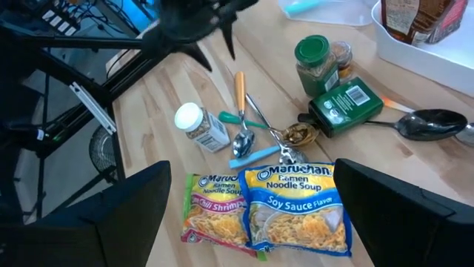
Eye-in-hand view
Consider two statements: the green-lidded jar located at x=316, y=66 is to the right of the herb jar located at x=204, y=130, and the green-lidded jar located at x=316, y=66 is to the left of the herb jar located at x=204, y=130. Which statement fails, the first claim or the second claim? The second claim
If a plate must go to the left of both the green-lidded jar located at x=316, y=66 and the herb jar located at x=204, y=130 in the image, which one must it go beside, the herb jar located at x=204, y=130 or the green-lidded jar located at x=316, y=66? The herb jar
